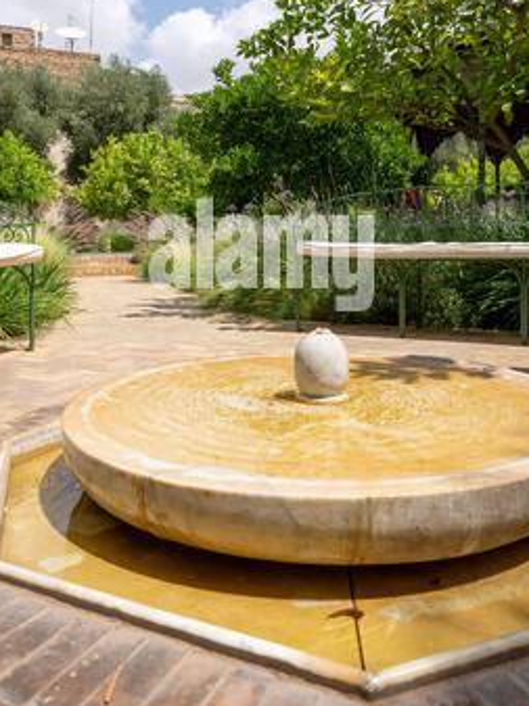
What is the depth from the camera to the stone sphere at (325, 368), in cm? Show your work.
Opposite edges: (321, 328), (321, 400)
Real size across the line of sight: about 31.9 cm
Size in the image = 400 - 328 = 72 px
Focal length: about 730 px
Depth = focal length * real size / size in the image = 730 * 31.9 / 72 = 323.4 cm
